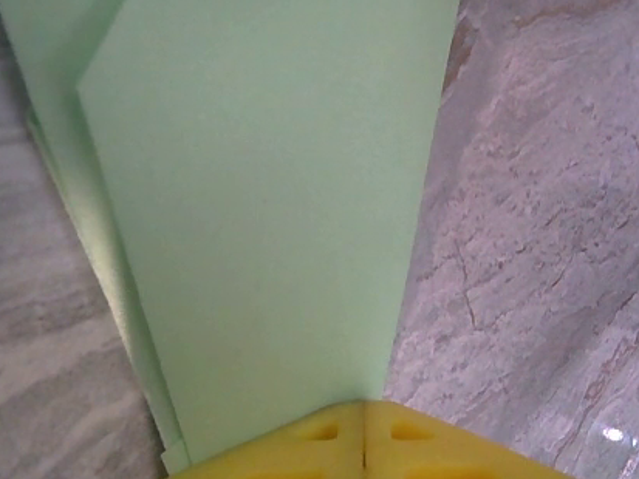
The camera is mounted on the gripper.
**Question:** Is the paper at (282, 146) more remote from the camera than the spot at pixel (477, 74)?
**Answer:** no

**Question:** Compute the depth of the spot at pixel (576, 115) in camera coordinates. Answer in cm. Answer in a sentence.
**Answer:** Relative to the camera, the spot at pixel (576, 115) sits at a depth of 12 cm.

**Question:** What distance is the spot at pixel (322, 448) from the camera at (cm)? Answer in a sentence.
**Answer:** The spot at pixel (322, 448) appears at a camera distance of 8 cm.

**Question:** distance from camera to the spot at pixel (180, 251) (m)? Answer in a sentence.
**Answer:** In this image, the depth of the spot at pixel (180, 251) is roughly 0.07 m.

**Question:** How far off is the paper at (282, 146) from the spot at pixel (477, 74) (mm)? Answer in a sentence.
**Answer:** A string stretched from the spot at pixel (477, 74) to the paper at (282, 146) would measure 42 mm.

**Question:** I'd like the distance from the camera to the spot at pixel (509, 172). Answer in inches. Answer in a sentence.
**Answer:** The distance between the lens and the spot at pixel (509, 172) is 4 in.

